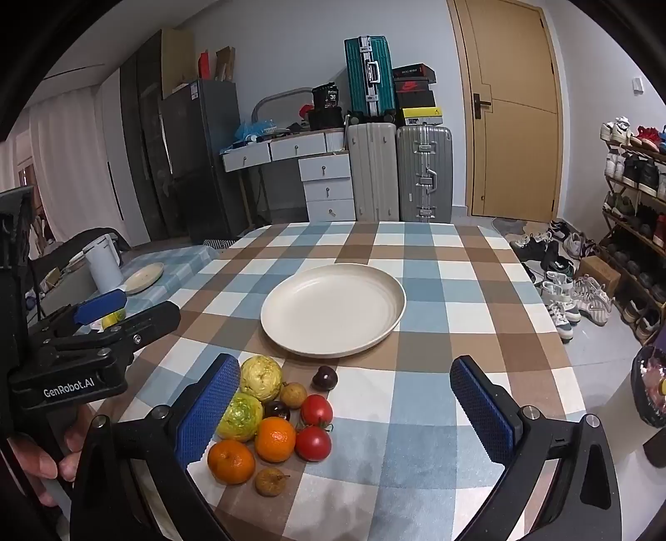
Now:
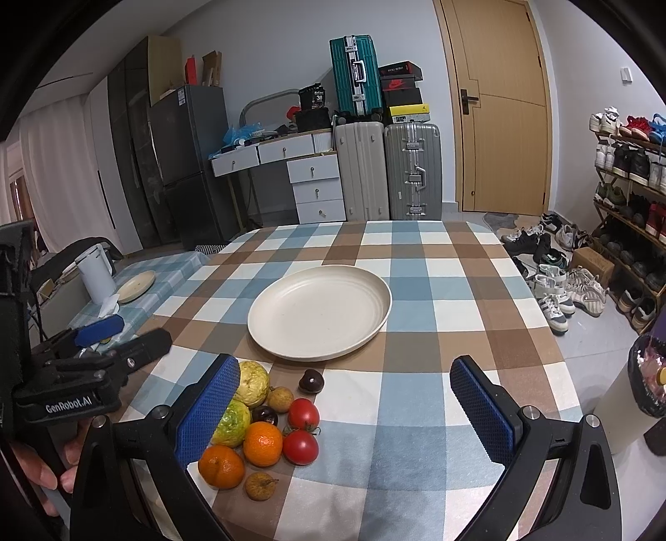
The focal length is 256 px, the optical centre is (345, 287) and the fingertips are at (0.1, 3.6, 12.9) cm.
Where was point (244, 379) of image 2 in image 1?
[257, 374]
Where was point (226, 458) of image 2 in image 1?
[237, 453]
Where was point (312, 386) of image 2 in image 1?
[326, 382]
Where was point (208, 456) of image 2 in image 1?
[218, 450]
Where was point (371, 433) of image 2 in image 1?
[384, 430]
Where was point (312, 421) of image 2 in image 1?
[326, 417]
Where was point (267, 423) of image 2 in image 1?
[279, 418]
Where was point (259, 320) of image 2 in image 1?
[272, 315]
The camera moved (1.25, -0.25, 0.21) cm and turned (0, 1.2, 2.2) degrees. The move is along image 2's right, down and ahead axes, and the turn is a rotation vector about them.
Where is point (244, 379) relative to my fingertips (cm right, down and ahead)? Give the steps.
Match in image 1: (257, 374)
Lens distortion: too large to triangulate
Estimated depth ≈ 24.3 cm
Right of the camera ≈ -10.6 cm
Down from the camera ≈ 9.7 cm
Offset = (right, down, depth) − fingertips = (-10.6, 9.7, 24.3) − (0.1, 3.6, 12.9) = (-10.7, 6.1, 11.4) cm
Is that point where the fingertips would close? no
